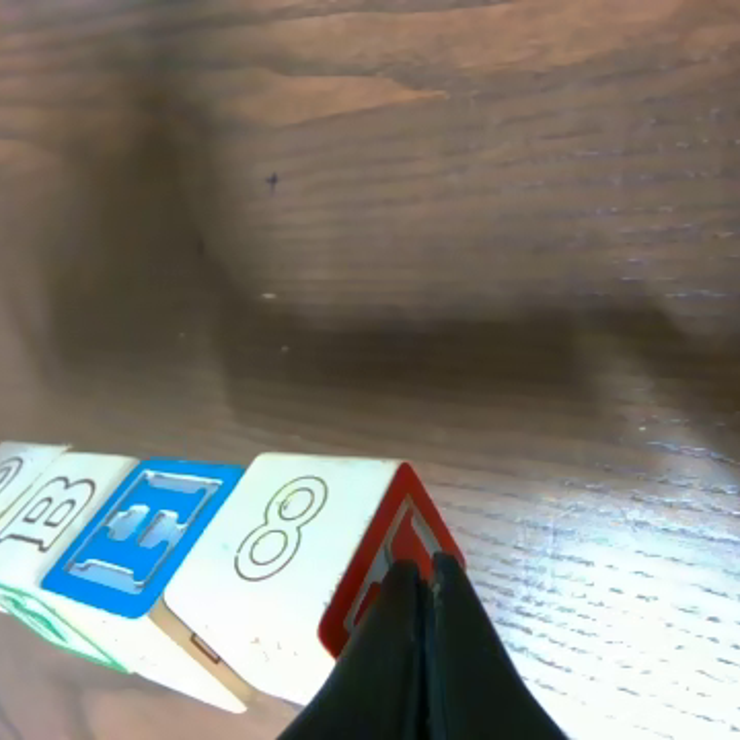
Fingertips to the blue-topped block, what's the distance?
Approximately 2.0 inches
